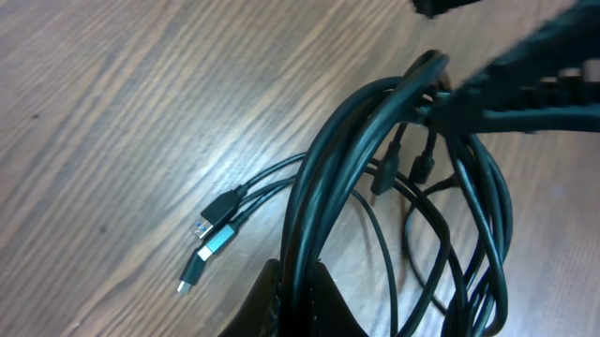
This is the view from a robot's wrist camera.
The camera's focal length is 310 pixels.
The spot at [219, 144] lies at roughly 24.1 centimeters from the camera.
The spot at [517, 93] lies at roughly 8.8 centimeters from the camera.
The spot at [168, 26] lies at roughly 26.1 centimeters from the camera.
